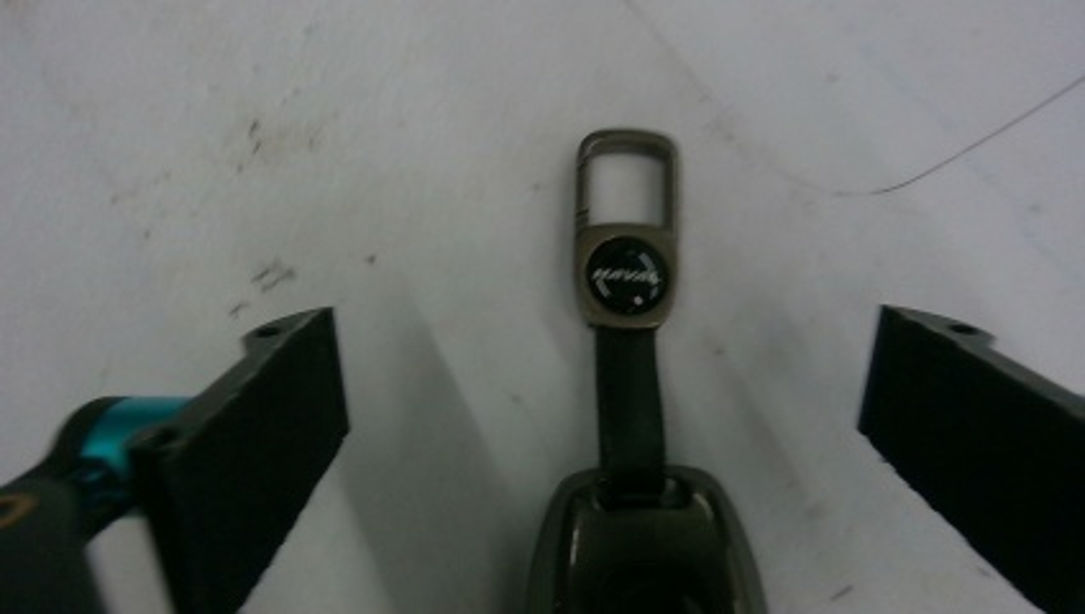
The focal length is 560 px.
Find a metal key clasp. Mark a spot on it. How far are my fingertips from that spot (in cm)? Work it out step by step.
Where the fingertips would meet: at (585, 338), depth ≈ 11.2 cm
Metal key clasp: at (628, 251), depth ≈ 10.6 cm
Ahead = object depth − fingertip depth = 10.6 − 11.2 = -0.6 cm
Right of the fingertips ≈ 0.8 cm
Down from the fingertips ≈ -1.7 cm
Total distance = √(ahead² + right² + down²) = √((-0.6)² + 0.8² + (-1.7)²) = 2.0 cm
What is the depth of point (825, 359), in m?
0.11
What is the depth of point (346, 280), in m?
0.12
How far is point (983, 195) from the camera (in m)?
0.12
